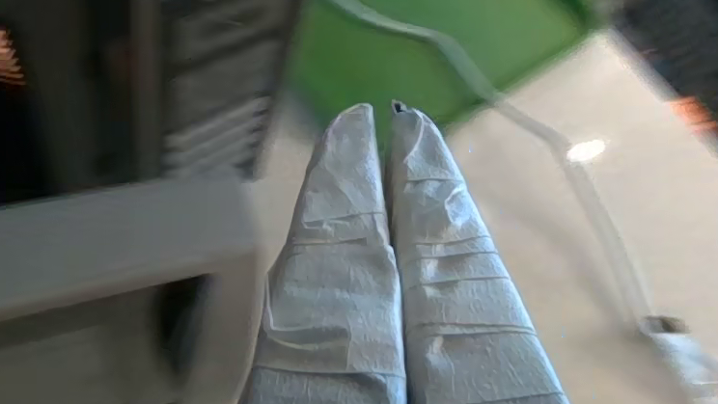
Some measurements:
Q1. How far does the camera sit from the point at [590, 297]? Reply in plain English.
A1. Around 22.7 inches.

Q2. Which is further off, the point at [574, 119] or the point at [95, 215]? Reply in plain English.
A2. The point at [574, 119] is more distant.

Q3. Is it the point at [531, 209] or the point at [83, 29] that's closer to the camera? Reply in plain English.
A3. The nearer one is the point at [83, 29].

Q4. Find the distance between the point at [584, 236] and the camera. Reply in plain English.
A4. 23.7 inches.

Q5. How far is the point at [590, 297] from the point at [574, 94]? Reply in plain English.
A5. Estimated: 8.9 inches.

Q6. Roughly how far is the point at [95, 215] from the point at [531, 209] in the actual scene? Reply in plain English.
A6. approx 18.8 inches

Q7. In this photo, does the point at [574, 94] lie less than 10 inches from the point the shot was taken from? Yes or no?
A7. no

